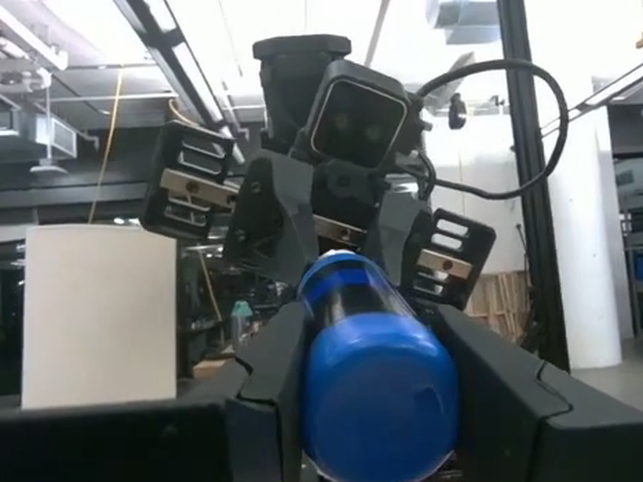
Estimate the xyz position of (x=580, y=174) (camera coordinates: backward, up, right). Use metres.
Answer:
(-3.889, 0.605, 2.344)

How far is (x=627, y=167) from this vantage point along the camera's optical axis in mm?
4366

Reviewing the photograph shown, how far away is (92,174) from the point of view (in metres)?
4.87

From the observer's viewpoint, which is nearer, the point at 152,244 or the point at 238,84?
the point at 152,244

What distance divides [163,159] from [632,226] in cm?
509.9

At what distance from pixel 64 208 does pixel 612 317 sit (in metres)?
5.43

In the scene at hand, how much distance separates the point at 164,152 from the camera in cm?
22.0

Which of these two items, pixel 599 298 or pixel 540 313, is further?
pixel 599 298

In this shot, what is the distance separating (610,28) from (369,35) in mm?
1817

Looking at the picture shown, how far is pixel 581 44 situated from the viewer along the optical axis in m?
3.28

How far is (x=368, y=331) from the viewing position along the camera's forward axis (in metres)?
0.08

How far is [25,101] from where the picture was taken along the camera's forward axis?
165.93 inches

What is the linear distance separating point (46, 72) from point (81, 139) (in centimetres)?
129.9

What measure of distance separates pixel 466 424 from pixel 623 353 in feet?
16.16

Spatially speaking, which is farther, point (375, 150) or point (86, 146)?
point (86, 146)

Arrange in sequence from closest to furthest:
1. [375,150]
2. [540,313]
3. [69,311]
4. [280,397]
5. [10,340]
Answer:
1. [280,397]
2. [375,150]
3. [69,311]
4. [540,313]
5. [10,340]

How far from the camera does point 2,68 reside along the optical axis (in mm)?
3580

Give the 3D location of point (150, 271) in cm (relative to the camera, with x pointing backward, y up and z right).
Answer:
(-51.9, -3.6, -19.3)

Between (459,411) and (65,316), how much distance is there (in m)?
0.49

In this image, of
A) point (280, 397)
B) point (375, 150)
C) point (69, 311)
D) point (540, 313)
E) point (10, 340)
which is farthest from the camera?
point (10, 340)

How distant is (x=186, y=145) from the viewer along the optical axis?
22.0 centimetres

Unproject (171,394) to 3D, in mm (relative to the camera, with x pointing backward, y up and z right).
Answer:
(-531, -181, -175)

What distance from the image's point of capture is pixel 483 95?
4708mm
